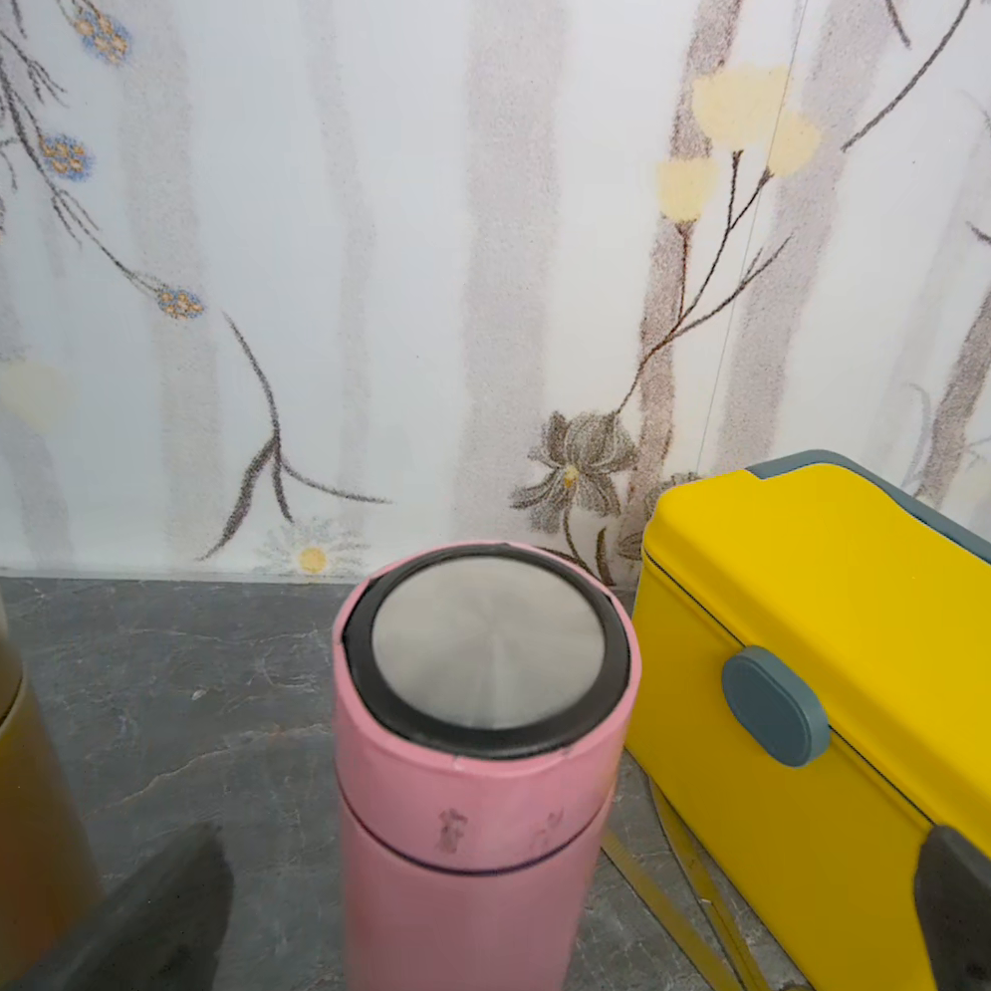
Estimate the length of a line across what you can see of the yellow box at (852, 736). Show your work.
True span ≈ 19.2 cm
Edge pixels: (743, 896), (985, 543)
Apparent span = sqrt((985 - 743)^2 + (896 - 543)^2) = 428 px
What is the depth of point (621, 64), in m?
0.37
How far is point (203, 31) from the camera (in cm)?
33.4
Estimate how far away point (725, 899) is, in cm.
31.6
